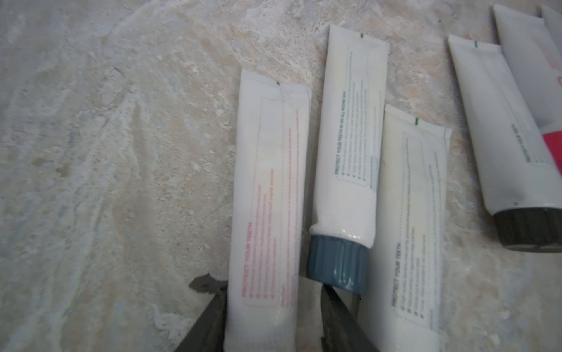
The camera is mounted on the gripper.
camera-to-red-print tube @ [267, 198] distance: 9.1 cm
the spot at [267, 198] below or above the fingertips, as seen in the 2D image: Above
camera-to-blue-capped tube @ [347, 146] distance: 10.9 cm
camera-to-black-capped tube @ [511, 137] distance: 12.6 cm
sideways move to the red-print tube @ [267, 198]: Left 0.5 cm
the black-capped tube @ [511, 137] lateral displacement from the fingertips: Right 14.9 cm
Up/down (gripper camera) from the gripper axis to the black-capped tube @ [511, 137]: Up
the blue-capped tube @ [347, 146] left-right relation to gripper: Right
